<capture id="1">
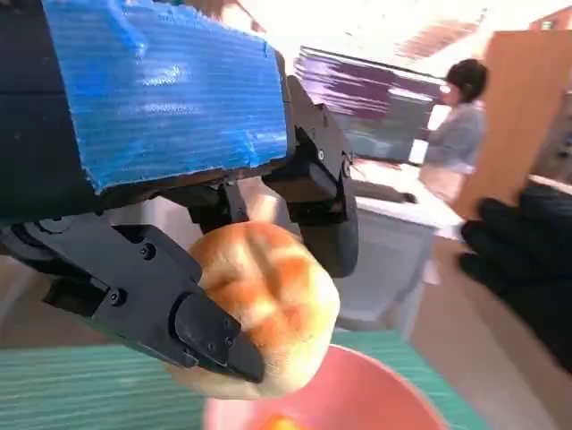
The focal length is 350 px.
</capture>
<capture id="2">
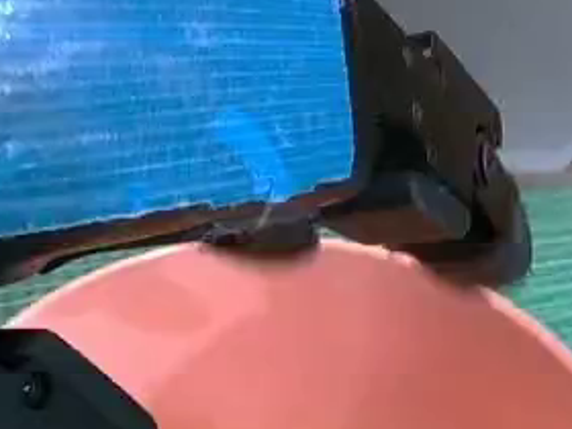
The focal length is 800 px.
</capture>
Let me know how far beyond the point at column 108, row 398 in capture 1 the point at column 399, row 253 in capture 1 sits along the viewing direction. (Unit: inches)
About 26.3 in.

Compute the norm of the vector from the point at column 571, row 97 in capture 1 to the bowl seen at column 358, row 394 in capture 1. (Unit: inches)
Straight line: 121.6 in.

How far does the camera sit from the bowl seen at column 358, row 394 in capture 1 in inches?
Depth: 13.6 in.

